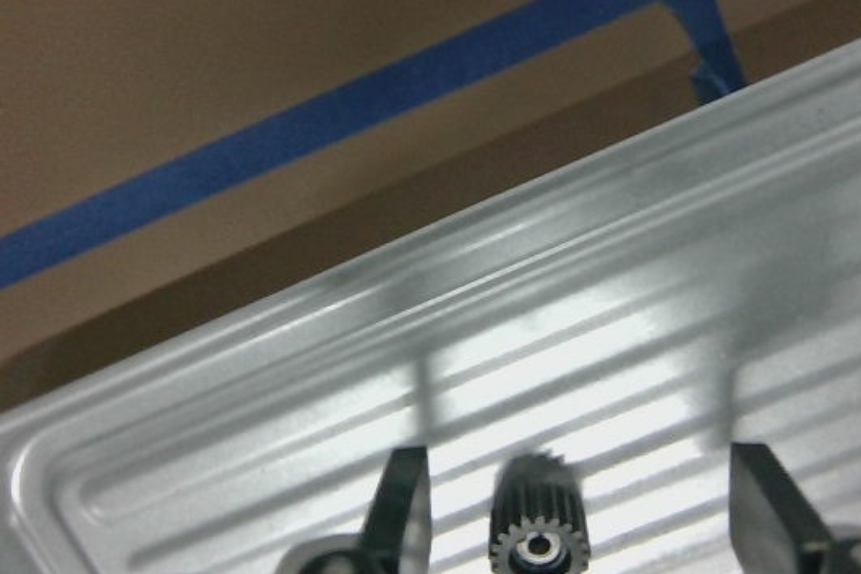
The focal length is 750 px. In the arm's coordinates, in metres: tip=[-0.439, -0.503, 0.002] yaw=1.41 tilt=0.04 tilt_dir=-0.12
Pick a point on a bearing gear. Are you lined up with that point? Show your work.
Bearing gear: pixel (539, 537)
Spot straight below the gripper: (575, 469)
Offset right in the picture ≈ -0.008 m
Offset up in the picture ≈ -0.012 m
Picture right, in the arm's axes = (cos(yaw), sin(yaw)) = (cos(1.41), sin(1.41)) = (0.160, 0.987)
Picture up, in the arm's axes = (-sin(yaw), cos(yaw)) = (-0.987, 0.160)
Move = offset right × picture right + offset up × picture up = -0.008 × (0.160, 0.987) + (-0.012) × (-0.987, 0.160) = (0.011, -0.010) m
Target = tip + move = (-0.439, -0.503) + (0.011, -0.010) = (-0.428, -0.513) m
Distance to move = √(0.011² + (-0.010)²) = 0.015 m
Lined up (within 0.02 m)? 0.015 < 0.02, so yes
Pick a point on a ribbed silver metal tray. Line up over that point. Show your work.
Ribbed silver metal tray: pixel (845, 276)
Spot straight below the gripper: (575, 469)
Offset right in the picture ≈ 0.057 m
Offset up in the picture ≈ 0.043 m
Picture right, in the arm's axes = (cos(yaw), sin(yaw)) = (cos(1.41), sin(1.41)) = (0.160, 0.987)
Picture up, in the arm's axes = (-sin(yaw), cos(yaw)) = (-0.987, 0.160)
Move = offset right × picture right + offset up × picture up = 0.057 × (0.160, 0.987) + 0.043 × (-0.987, 0.160) = (-0.033, 0.063) m
Target = tip + move = (-0.439, -0.503) + (-0.033, 0.063) = (-0.472, -0.440) m
Distance to move = √((-0.033)² + 0.063²) = 0.071 m
Already lined up (within 0.02 m)? 0.071 ≥ 0.02, so no
